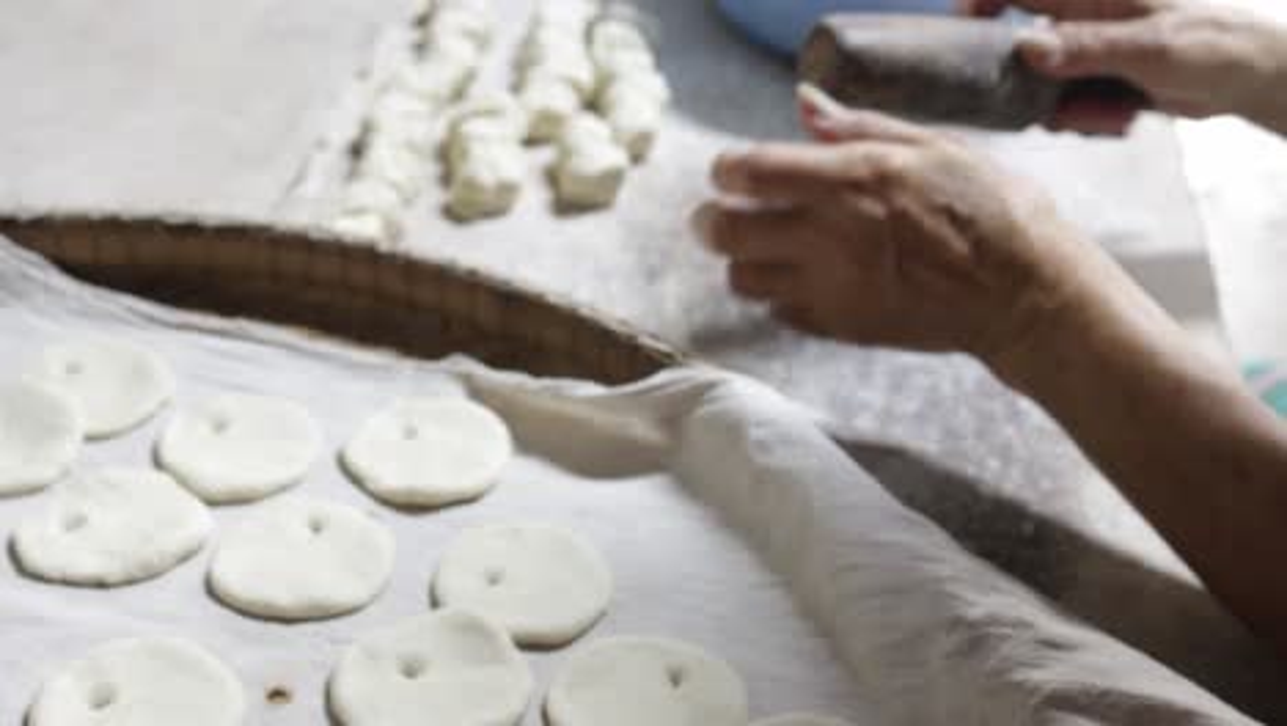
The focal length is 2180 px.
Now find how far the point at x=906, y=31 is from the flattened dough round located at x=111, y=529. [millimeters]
Approximately 436 mm.
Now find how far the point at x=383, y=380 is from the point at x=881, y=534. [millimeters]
Approximately 240 mm.
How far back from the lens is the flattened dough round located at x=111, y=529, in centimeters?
Maybe 86.8 cm.
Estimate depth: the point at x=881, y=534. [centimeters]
The depth is 85.9 cm.
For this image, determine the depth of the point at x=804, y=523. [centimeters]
Close to 87.7 cm.
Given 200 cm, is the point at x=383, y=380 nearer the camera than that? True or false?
True.
